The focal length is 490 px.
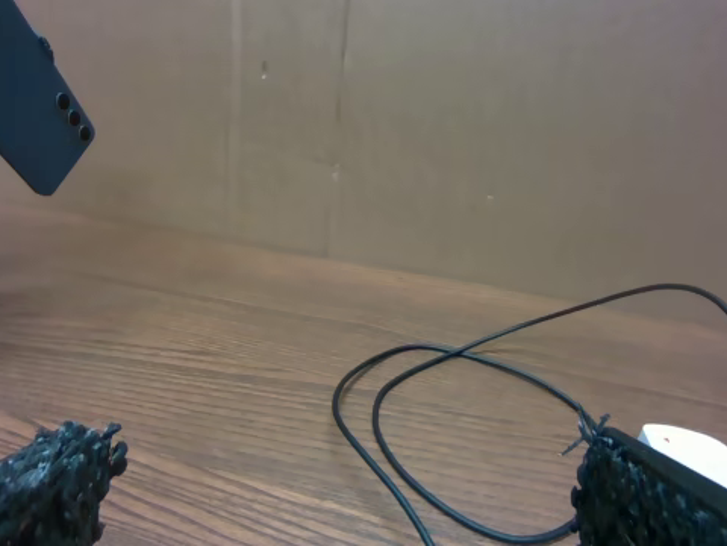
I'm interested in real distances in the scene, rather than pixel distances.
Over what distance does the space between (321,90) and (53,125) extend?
303mm

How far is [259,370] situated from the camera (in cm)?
42.8

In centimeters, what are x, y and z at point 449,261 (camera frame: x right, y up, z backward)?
(10.8, 1.5, -62.7)

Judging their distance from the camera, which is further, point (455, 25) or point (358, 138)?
point (358, 138)

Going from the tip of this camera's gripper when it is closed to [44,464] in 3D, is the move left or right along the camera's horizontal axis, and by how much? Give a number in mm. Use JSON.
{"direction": "left", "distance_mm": 47}

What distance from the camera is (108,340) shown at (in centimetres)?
44.7

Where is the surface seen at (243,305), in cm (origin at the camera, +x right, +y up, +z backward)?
(-13.0, -3.5, -52.8)

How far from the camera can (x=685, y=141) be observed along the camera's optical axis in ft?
1.720

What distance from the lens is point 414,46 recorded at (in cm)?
54.7

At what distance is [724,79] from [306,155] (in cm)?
45.1

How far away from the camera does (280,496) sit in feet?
1.027

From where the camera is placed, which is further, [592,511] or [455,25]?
[455,25]

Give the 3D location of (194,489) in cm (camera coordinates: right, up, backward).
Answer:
(-10.8, -13.8, -31.1)

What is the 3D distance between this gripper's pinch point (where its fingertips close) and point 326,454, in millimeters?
272

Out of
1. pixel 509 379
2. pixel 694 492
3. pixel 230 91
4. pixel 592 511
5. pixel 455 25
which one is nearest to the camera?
pixel 694 492

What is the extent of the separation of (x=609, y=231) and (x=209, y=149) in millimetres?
504

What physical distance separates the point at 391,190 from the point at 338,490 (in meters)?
0.381

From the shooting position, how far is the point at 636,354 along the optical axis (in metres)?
0.510

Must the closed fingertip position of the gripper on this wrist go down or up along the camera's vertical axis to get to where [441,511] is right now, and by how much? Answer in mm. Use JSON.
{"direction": "down", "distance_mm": 117}

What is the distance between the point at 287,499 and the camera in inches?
12.25

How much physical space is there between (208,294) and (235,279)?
0.045m

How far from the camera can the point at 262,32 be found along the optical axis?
0.574 m

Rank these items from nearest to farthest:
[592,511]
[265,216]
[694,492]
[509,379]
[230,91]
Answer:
[694,492], [592,511], [509,379], [230,91], [265,216]

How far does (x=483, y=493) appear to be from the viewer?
1.084ft

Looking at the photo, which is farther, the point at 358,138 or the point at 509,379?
the point at 358,138

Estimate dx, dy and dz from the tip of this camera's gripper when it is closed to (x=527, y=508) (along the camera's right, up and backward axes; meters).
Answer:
(0.110, -0.119, -0.228)

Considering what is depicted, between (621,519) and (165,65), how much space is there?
676 mm
